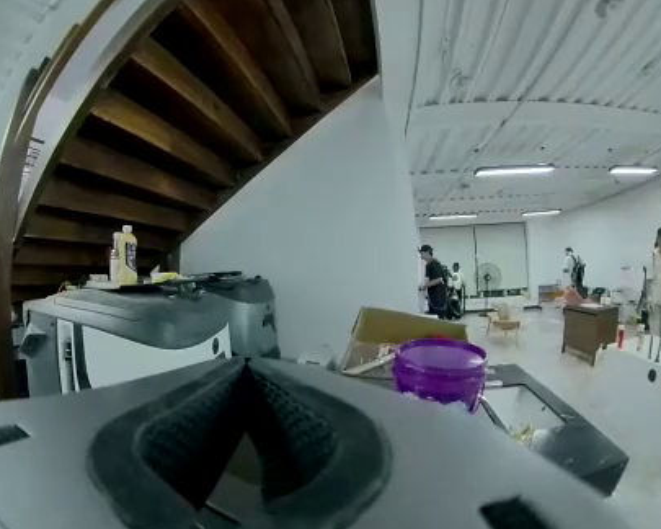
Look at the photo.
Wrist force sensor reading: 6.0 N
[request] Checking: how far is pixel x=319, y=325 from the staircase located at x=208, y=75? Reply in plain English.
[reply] Going straight from pixel x=319, y=325 to the staircase located at x=208, y=75 covers 1.62 metres.
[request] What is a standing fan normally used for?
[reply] It is used to move air around and keep people cool.
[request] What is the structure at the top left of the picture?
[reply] A wooden staircase seen from below
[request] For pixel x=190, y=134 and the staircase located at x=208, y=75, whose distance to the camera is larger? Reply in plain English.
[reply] From the camera's viewpoint, the farther of pixel x=190, y=134 and the staircase located at x=208, y=75 is pixel x=190, y=134.
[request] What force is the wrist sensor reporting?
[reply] 6.0 N
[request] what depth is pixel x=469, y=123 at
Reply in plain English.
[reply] From the look of it, pixel x=469, y=123 is 2.31 metres from the camera.
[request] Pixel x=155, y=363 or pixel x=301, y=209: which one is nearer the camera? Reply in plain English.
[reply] Between pixel x=155, y=363 and pixel x=301, y=209, the lens is nearest to pixel x=155, y=363.
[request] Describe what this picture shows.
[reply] A wide view of a white-walled room with the underside of wooden stairs, grey equipment, a purple bucket, a cardboard box and a few people in the background.
